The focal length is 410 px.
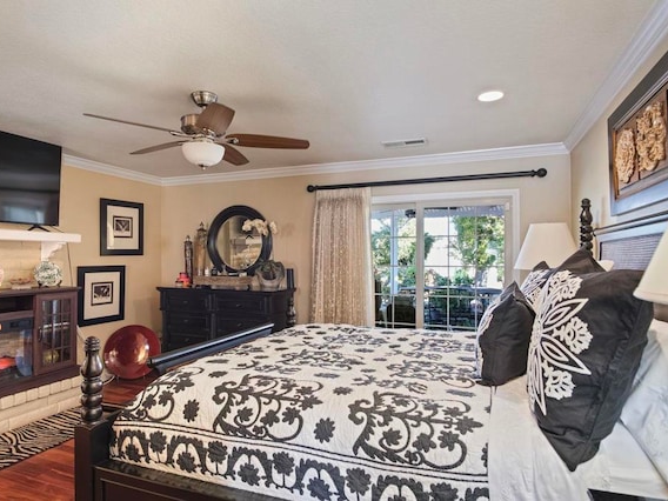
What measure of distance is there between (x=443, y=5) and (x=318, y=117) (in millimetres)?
1478

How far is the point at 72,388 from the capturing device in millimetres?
3873

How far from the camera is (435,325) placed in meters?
4.35

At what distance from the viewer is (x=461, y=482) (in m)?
1.32

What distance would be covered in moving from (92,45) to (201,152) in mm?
744

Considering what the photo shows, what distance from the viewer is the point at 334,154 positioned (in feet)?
13.9

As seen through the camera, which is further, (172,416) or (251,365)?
(251,365)

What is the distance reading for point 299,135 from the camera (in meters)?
3.56

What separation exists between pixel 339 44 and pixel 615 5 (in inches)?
48.3

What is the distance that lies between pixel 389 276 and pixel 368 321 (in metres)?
0.56

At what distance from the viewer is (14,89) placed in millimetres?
2599

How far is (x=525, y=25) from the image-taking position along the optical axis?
6.26 ft

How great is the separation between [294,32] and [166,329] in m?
3.96

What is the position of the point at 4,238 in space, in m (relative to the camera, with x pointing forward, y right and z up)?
(3.46, -2.83, 0.11)

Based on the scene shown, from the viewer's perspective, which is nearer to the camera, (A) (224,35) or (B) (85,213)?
(A) (224,35)

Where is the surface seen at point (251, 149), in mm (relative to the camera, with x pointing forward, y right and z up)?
(4009, -821, 997)

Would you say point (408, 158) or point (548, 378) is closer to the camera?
point (548, 378)

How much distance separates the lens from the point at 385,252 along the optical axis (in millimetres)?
4587

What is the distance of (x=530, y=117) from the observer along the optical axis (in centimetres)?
311

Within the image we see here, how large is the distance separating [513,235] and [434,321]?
1.19m

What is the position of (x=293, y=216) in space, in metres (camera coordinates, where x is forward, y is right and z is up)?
(4.82, -0.48, 0.40)

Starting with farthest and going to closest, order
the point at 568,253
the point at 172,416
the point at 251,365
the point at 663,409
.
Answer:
the point at 568,253, the point at 251,365, the point at 172,416, the point at 663,409

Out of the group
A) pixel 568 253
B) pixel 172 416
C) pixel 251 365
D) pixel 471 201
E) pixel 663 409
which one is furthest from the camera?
pixel 471 201
